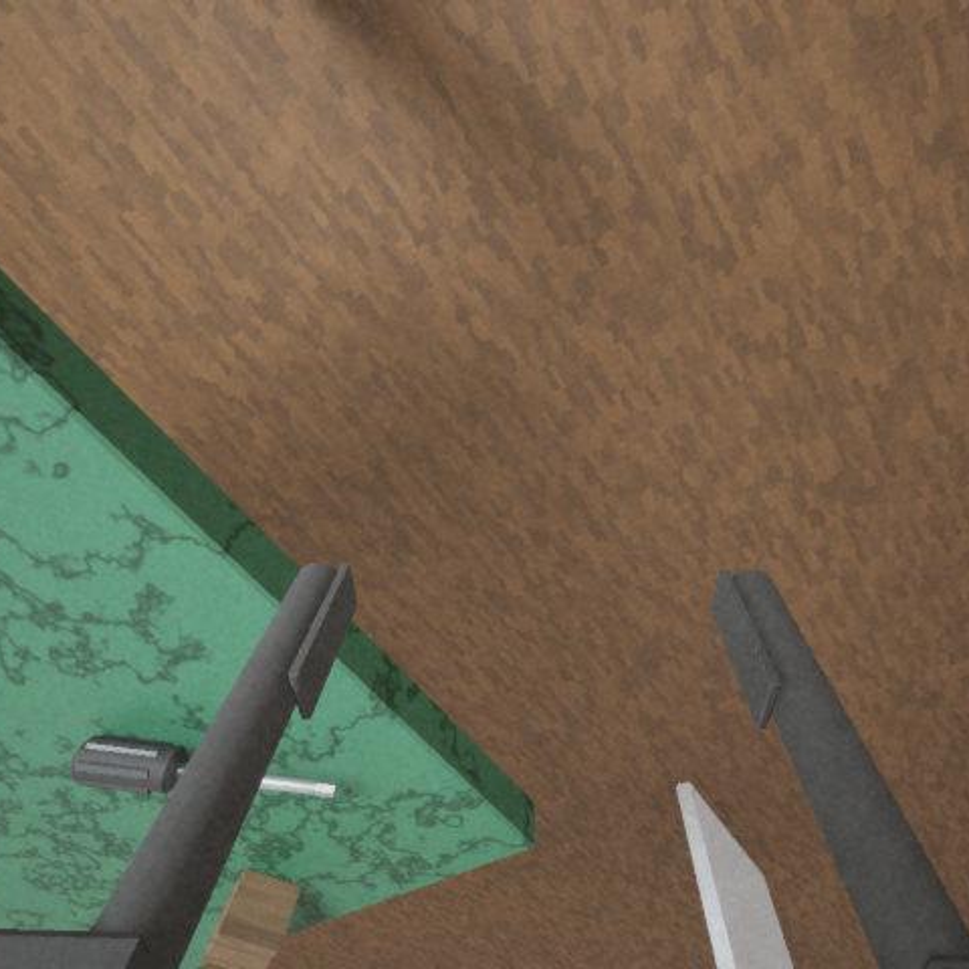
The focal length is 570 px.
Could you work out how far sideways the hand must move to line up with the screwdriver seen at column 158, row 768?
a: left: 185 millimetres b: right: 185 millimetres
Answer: a
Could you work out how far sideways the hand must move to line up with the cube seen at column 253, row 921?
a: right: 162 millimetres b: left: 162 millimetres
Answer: b
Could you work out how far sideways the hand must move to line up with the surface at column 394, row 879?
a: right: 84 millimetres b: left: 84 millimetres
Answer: b
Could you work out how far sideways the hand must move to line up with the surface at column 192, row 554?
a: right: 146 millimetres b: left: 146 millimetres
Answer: b
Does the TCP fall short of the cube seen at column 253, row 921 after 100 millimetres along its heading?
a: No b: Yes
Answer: a
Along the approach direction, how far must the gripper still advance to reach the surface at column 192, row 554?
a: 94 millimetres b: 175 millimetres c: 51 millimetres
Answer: a
